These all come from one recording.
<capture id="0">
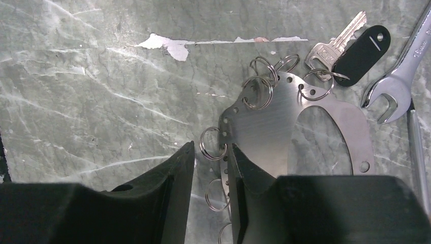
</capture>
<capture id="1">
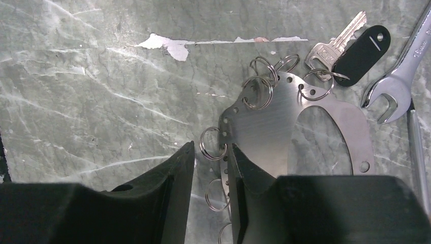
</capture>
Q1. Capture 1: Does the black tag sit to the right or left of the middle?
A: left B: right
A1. B: right

